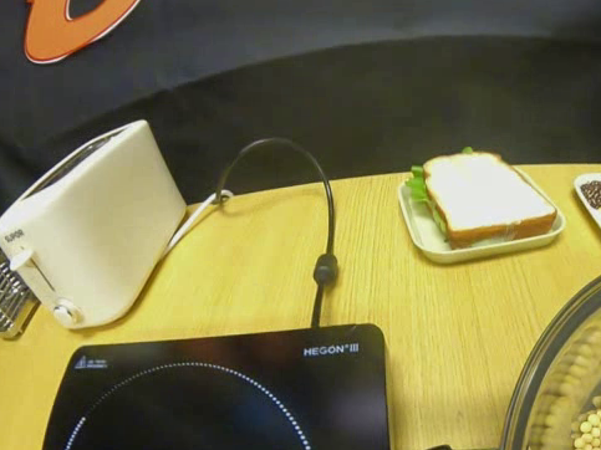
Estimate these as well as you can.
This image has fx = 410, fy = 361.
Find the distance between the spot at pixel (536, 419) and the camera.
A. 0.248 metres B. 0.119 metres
B

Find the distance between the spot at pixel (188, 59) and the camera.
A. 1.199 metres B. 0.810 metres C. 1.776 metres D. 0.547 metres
D

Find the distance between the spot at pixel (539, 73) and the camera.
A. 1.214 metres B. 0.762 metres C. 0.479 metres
C

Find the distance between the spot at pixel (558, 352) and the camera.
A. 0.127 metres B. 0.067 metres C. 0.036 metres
A

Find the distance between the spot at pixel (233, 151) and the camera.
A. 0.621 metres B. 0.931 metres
A

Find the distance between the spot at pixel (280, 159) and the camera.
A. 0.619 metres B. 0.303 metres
A

